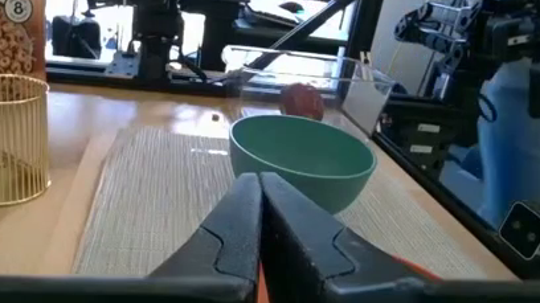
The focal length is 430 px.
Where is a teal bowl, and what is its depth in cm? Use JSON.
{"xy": [293, 147], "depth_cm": 51.9}
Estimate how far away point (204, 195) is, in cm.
46.0
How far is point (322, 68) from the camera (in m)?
0.815
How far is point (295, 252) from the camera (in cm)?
7.0
